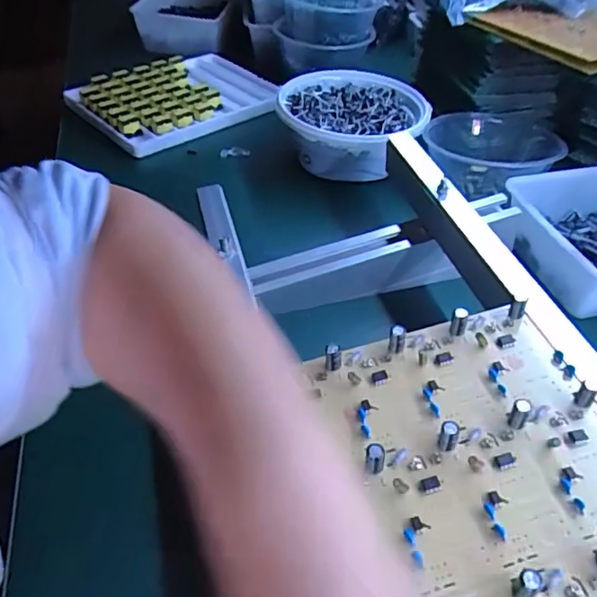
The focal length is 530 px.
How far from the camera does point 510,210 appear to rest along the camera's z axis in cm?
48.5

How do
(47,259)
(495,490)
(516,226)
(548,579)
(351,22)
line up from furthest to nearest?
(351,22), (516,226), (495,490), (548,579), (47,259)

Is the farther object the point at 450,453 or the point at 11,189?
the point at 450,453

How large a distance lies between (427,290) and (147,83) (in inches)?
19.56

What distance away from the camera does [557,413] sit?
30.6 cm

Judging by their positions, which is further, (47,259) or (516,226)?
(516,226)

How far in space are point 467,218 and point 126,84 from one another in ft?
1.73

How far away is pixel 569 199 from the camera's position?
0.57 meters

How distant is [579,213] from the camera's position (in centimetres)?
57.7

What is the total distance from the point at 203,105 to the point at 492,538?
2.102 feet

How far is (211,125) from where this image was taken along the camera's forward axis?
69.0 cm

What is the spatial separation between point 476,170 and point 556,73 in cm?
15.2

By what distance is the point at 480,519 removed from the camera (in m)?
0.27

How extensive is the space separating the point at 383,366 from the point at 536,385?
9.1cm

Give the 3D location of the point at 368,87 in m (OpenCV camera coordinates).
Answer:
(0.088, -0.266, 0.673)

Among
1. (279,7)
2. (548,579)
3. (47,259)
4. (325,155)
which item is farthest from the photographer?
(279,7)

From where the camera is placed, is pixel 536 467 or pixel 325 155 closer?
pixel 536 467

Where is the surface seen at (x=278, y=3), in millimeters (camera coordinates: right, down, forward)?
(-29, -430, 776)

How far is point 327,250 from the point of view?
0.47 meters

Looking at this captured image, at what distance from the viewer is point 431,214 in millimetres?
459

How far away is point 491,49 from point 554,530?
52.2cm

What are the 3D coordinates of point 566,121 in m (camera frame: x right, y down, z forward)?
(0.338, -0.222, 0.671)

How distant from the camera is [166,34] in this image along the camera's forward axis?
888 millimetres
